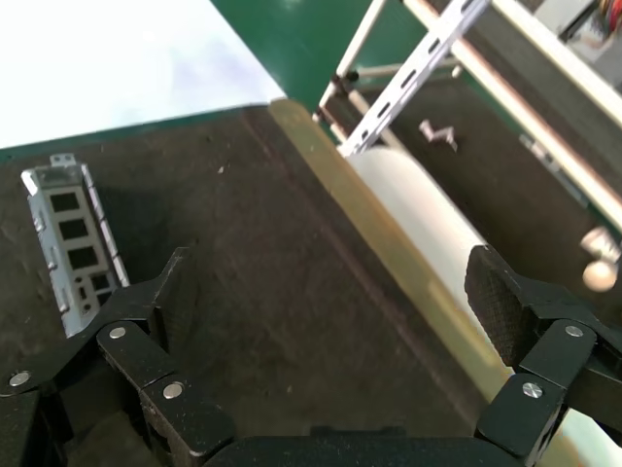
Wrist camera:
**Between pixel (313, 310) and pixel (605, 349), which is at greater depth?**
pixel (313, 310)

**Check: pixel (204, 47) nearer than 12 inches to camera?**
no

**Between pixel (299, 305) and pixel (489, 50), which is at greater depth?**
pixel (489, 50)

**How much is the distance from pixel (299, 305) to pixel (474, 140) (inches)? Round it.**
roughly 48 inches

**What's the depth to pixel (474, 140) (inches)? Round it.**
roughly 52 inches

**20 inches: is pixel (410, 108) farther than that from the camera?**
yes

